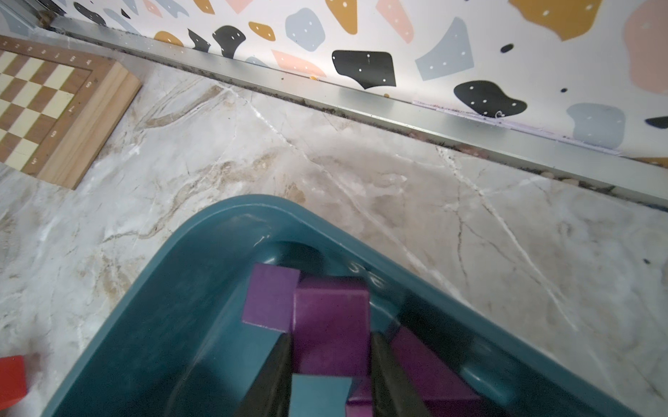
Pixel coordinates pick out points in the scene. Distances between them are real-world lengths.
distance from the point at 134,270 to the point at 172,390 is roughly 9.4 cm
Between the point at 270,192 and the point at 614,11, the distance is 21.2 cm.
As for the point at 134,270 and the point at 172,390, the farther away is the point at 134,270.
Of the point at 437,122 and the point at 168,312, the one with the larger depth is the point at 437,122.
